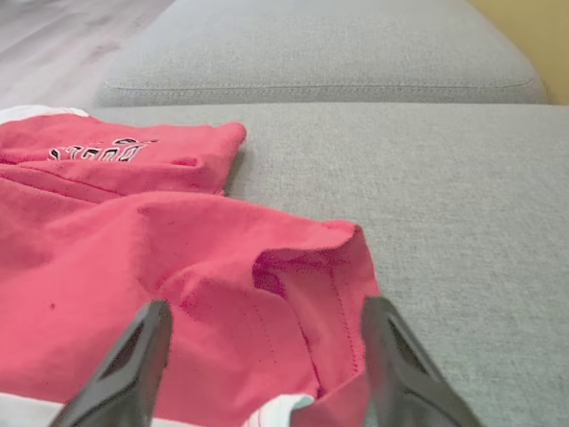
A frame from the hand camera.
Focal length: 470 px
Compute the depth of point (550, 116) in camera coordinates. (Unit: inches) 15.2 inches
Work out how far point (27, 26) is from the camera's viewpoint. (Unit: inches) 92.4 inches
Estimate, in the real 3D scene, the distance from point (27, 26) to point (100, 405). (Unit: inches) 108.1 inches
